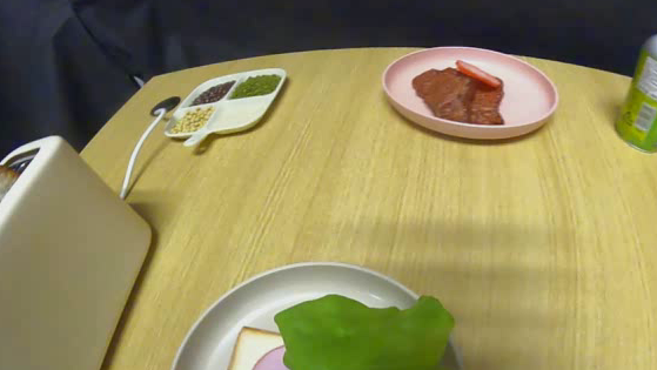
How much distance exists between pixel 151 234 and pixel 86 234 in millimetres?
89

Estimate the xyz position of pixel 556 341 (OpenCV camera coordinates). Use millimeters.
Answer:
(164, 118, 218)

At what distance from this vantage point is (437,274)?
0.915ft

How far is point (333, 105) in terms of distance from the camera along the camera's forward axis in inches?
18.94

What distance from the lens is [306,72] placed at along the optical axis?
22.50 inches

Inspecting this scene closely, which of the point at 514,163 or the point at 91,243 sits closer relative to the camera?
the point at 91,243

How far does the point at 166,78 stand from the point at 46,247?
1.930 feet

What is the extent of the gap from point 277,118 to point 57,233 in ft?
1.017

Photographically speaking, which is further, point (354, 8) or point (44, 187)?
point (354, 8)

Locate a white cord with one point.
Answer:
[139, 145]

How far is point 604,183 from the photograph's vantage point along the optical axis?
0.314 meters

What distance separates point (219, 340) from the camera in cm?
25.0

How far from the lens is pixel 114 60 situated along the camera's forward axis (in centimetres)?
84.6

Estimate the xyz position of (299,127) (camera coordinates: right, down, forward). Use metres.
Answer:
(-0.035, -0.080, 0.457)

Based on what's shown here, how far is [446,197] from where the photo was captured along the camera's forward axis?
0.335 m

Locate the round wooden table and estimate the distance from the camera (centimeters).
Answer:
[637,286], 23.1 centimeters

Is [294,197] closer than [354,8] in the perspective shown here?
Yes

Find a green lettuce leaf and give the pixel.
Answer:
(369, 358)

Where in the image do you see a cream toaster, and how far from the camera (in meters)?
[44, 275], 0.222 meters

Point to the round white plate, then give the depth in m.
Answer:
[202,356], 0.239 m

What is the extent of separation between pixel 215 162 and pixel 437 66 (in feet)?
1.061

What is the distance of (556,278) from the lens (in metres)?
0.254
